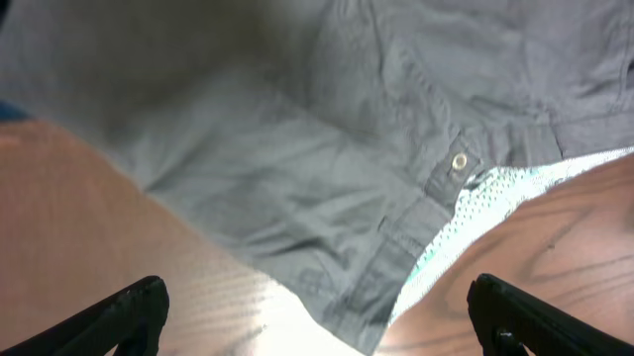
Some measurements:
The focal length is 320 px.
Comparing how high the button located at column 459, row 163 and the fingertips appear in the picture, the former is higher.
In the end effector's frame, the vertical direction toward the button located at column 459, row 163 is down.
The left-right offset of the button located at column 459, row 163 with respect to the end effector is 129 mm right.
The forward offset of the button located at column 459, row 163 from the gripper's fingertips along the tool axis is 202 mm.
